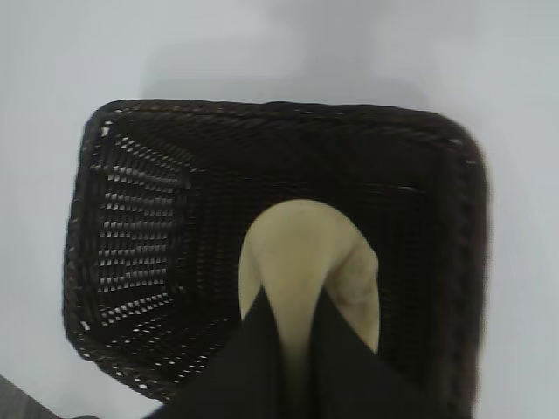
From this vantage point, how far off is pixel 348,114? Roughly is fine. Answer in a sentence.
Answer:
Pixel 348,114 is at a depth of 10 inches.
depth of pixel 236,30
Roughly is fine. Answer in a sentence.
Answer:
The z-distance from the camera to pixel 236,30 is 17 inches.
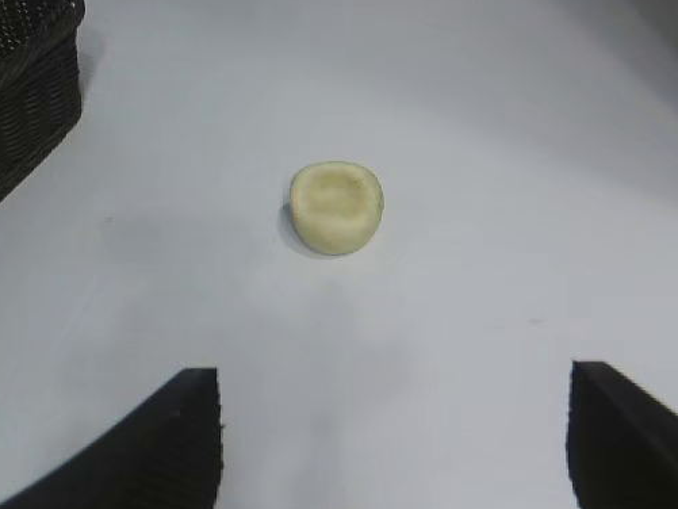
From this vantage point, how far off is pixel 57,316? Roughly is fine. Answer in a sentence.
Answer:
Pixel 57,316 is at a depth of 17 inches.
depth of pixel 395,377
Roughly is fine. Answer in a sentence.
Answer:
The z-distance from the camera to pixel 395,377 is 15 inches.
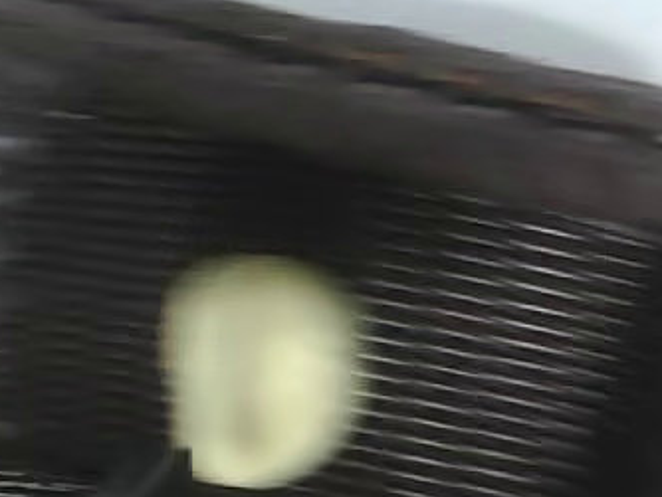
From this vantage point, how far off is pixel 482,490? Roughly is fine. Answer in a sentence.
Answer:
Pixel 482,490 is at a depth of 12 inches.
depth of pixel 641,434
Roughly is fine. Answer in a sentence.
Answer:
The z-distance from the camera to pixel 641,434 is 11 inches.
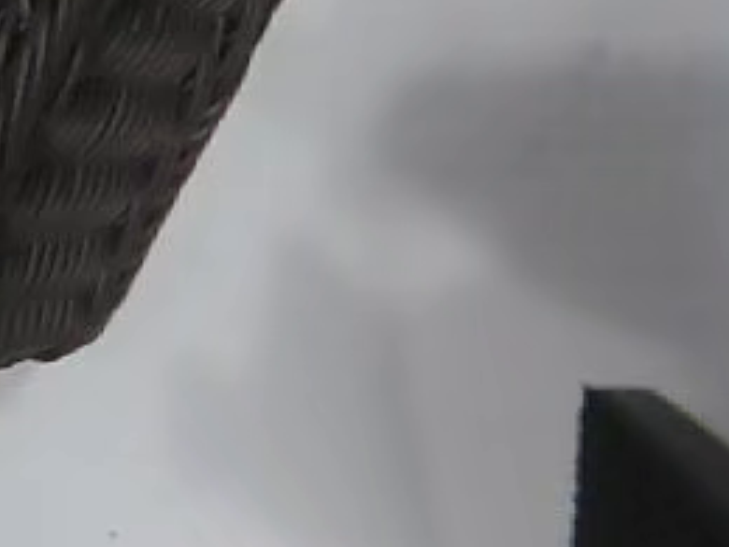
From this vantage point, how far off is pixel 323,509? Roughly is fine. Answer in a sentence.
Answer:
Pixel 323,509 is at a depth of 14 inches.
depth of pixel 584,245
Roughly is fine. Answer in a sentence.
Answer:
The z-distance from the camera to pixel 584,245 is 13 inches.
